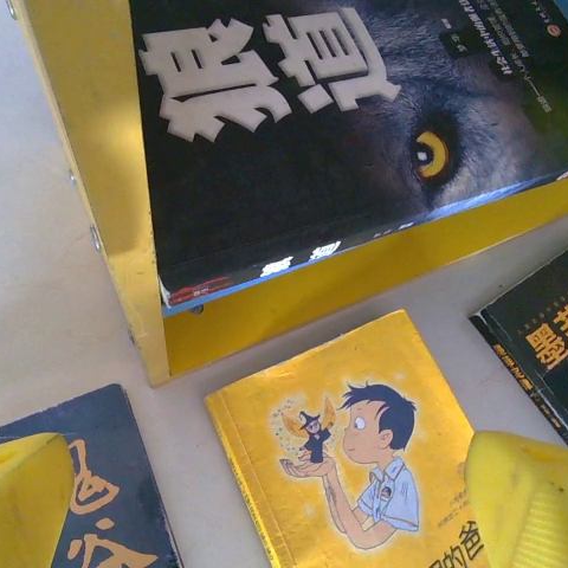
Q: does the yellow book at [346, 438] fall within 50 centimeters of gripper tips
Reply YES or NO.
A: YES
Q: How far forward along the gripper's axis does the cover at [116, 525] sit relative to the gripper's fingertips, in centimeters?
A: 9.6 centimeters.
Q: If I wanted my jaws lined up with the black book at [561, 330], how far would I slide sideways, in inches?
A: 8.4 inches to the right or so.
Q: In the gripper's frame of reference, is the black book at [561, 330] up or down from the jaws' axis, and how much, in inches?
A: The TCP, moving up or down in gripper coordinates to center on the black book at [561, 330], needs to go 4.1 inches down.
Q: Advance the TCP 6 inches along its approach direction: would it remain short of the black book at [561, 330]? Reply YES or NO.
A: YES
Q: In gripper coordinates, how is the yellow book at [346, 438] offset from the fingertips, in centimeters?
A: It's 4.9 centimeters to the right, 13.5 centimeters down and 14.4 centimeters forward.
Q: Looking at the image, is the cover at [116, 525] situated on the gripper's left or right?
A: Left!
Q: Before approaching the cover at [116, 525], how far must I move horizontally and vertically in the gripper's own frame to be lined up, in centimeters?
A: The sideways and vertical offset from the gripper's axis to the cover at [116, 525] is 7.9 centimeters to the left and 15.1 centimeters down.
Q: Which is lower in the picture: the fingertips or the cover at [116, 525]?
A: In the picture, the cover at [116, 525] appears lower than the fingertips.
